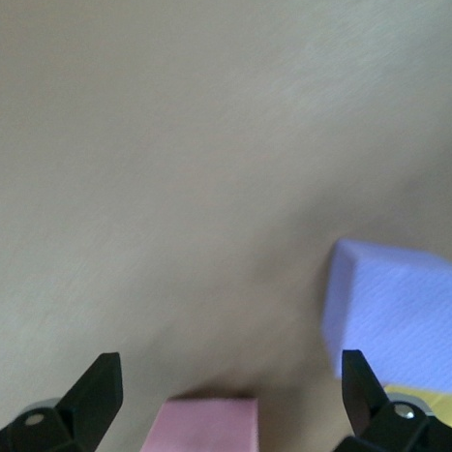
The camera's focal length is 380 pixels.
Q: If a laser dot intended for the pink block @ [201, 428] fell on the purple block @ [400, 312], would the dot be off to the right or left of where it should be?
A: right
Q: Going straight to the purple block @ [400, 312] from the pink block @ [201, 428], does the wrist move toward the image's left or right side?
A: right
